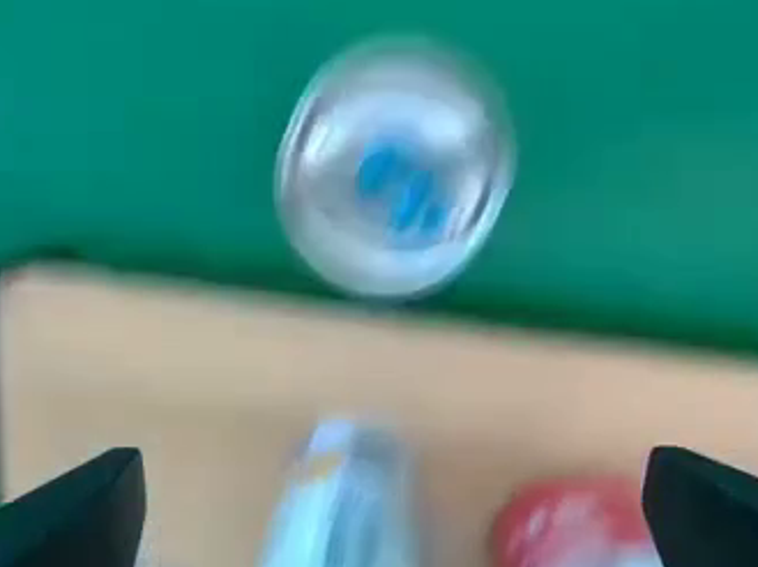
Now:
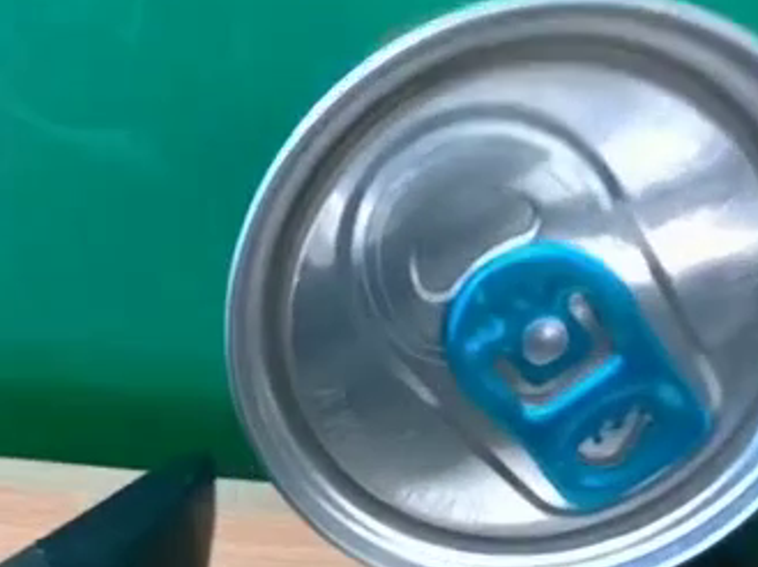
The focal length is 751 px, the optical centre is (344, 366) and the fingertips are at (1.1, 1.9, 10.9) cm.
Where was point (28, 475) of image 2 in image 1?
[187, 290]
